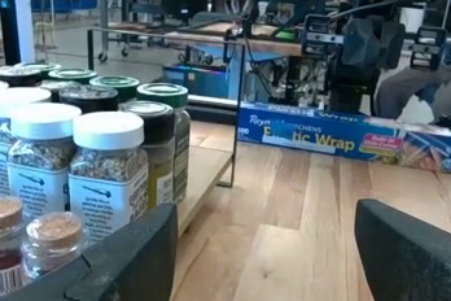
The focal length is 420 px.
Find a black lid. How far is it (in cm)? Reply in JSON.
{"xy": [91, 97], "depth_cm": 31.9}
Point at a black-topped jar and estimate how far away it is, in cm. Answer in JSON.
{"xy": [157, 114], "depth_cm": 31.0}
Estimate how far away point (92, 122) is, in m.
0.271
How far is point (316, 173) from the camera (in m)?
0.608
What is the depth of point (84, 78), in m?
0.391
